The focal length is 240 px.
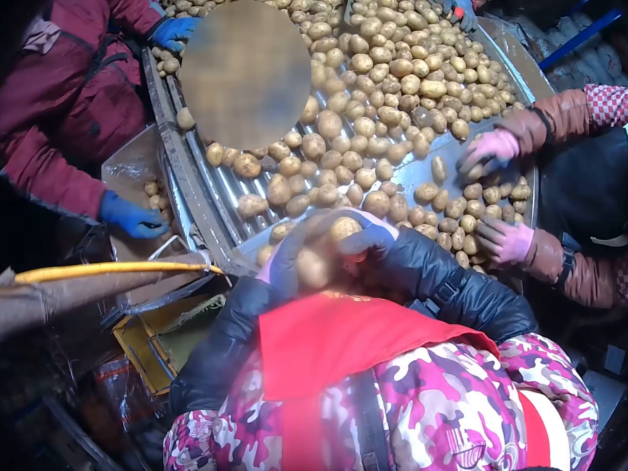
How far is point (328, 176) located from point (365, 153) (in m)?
0.105

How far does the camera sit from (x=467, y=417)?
95mm

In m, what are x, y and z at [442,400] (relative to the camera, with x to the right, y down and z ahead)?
(0.081, 0.108, 0.113)

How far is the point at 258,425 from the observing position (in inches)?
5.41

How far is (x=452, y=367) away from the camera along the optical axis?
13.9cm

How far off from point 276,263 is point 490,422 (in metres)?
0.340

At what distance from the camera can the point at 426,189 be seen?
18.55 inches

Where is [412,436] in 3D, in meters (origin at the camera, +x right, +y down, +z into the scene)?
(0.058, 0.125, 0.102)

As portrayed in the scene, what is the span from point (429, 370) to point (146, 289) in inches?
26.09

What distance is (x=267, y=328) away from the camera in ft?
0.831

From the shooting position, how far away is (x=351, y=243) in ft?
1.042

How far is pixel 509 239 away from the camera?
380 millimetres

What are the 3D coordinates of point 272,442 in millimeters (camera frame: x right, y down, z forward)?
(-33, 145, 122)

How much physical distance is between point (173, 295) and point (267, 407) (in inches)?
17.00

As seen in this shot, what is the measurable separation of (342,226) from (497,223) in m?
0.360

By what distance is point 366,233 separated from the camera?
0.322 metres

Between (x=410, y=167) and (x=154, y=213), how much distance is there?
0.597m

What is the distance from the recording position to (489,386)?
0.370ft
